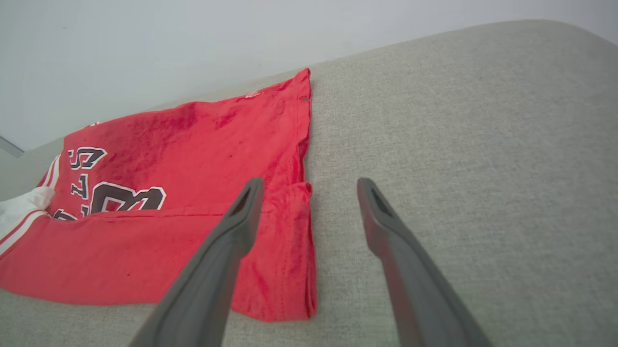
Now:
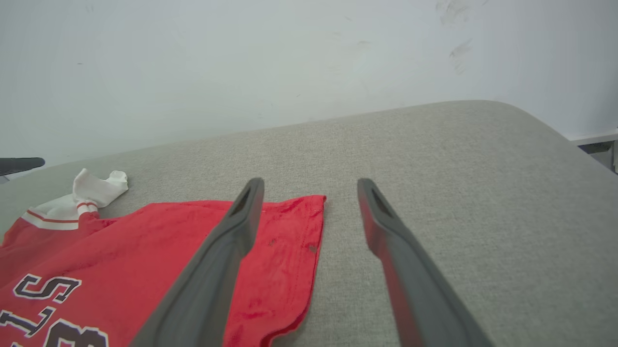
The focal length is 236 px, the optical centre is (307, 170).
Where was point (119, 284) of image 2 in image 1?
[101, 255]
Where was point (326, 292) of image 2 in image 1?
[323, 263]
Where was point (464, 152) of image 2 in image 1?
[507, 81]
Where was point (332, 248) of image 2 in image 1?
[332, 209]
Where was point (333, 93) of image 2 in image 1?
[342, 29]
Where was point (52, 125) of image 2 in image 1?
[54, 96]
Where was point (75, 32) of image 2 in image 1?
out of view
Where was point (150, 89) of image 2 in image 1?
[140, 46]
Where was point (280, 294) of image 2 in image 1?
[267, 266]
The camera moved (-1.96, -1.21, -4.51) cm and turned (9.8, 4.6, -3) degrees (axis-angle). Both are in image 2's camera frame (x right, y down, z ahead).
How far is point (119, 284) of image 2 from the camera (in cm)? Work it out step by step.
In image 1: (101, 255)
Lens distortion: too large to triangulate
Estimated depth ≈ 20.4 cm
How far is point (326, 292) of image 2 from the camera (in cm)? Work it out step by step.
In image 1: (323, 263)
Lens distortion: small
With the camera's turn undone = (323, 263) rotated by (-9.8, -4.6, 3) degrees = (298, 314)
Parallax in x = 298 − 326 = -28 px
Pixels from centre = 298 − 307 = -9 px
Depth = (focal length × move right − pixels from centre × move ahead) ÷ parallax = (236 × (-1.96) − (-9) × (-4.51)) ÷ (-28) = (-462.56 − 40.59) ÷ (-28) = -503.15 ÷ (-28) = 18.0 cm
